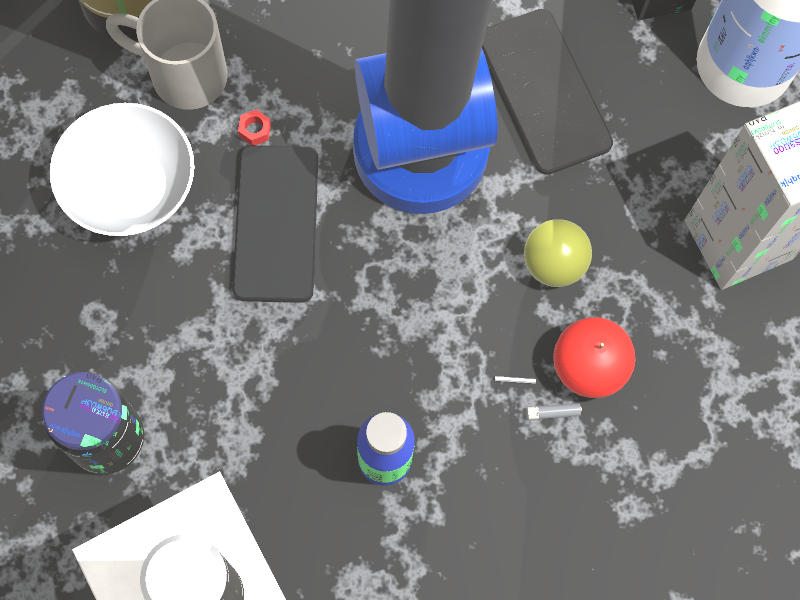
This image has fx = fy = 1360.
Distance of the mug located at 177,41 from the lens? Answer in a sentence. The distance between the lens and the mug located at 177,41 is 1.21 m.
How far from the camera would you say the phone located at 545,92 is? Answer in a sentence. By my estimate, the phone located at 545,92 is 1.21 m from the camera.
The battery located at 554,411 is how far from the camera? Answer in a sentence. Along the camera's viewing axis, the battery located at 554,411 is 1.12 m out.
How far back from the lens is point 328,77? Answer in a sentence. The distance from the camera to point 328,77 is 1.22 m.
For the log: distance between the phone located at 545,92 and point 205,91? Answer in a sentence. Measured point to point, the phone located at 545,92 and point 205,91 are 0.30 m apart.
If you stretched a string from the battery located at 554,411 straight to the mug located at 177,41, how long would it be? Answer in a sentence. Going straight from the battery located at 554,411 to the mug located at 177,41 covers 0.47 m.
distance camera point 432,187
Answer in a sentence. In camera coordinates, point 432,187 has a depth of 1.15 m.
